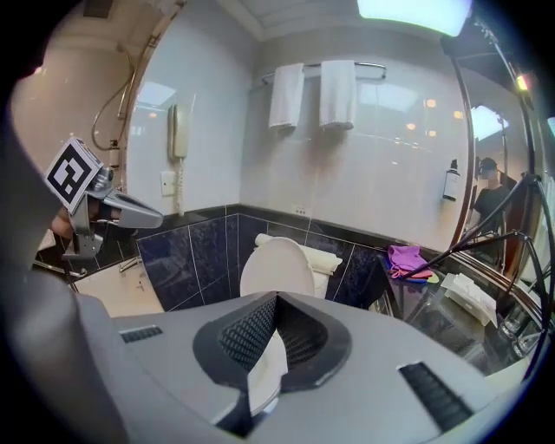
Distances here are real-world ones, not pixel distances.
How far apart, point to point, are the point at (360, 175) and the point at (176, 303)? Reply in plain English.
My estimate is 1.070 m.
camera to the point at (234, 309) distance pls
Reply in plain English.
Looks like 0.073 m.
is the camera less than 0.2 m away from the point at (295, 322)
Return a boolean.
true
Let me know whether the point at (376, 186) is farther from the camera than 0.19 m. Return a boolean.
true
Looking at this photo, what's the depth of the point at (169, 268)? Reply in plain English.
0.479 m.
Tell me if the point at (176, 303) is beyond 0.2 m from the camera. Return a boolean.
true
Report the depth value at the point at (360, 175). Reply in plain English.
Its depth is about 0.474 m.
